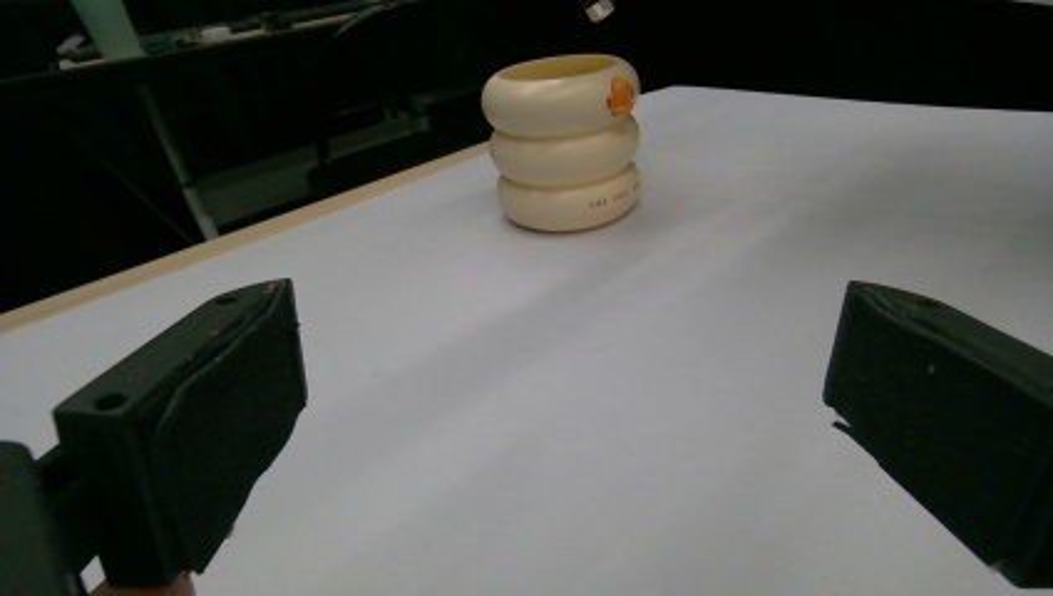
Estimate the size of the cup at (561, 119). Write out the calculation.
Physical size ≈ 12.5 cm
Endpoints: (561, 55), (561, 229)
Apparent size = 229 - 55 = 174 px
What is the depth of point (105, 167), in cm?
134.5
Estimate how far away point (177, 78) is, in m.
0.933
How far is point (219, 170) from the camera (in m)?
1.511
